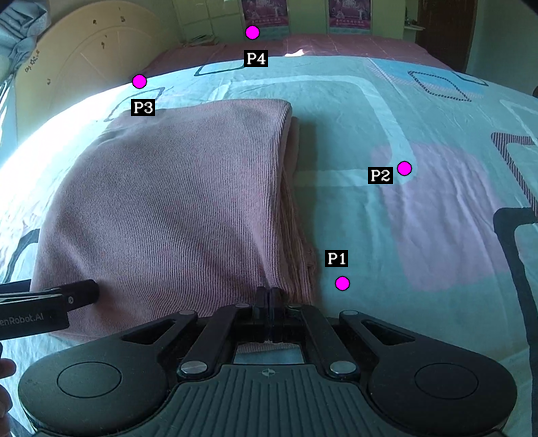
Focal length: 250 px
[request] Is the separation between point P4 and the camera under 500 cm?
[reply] Yep.
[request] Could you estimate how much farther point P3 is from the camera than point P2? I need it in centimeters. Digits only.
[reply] 27.4
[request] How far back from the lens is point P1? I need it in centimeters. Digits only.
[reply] 15.7
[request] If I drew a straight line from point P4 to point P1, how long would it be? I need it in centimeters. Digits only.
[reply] 251.7
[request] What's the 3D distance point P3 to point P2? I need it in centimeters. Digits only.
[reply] 59.4
